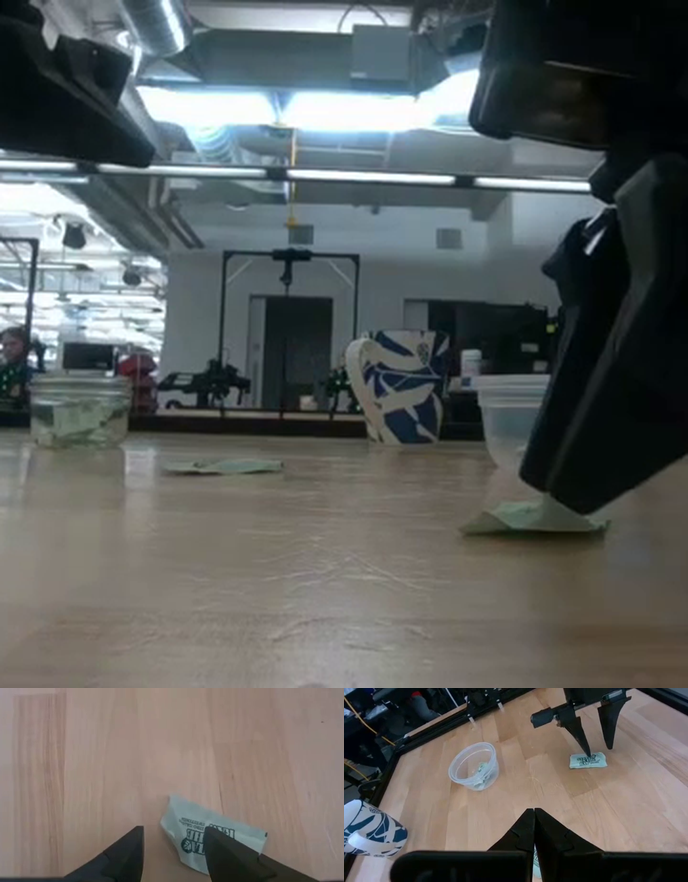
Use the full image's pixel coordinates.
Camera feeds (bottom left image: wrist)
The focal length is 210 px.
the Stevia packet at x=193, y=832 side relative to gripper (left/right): right
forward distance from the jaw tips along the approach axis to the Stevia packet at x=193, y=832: 1cm
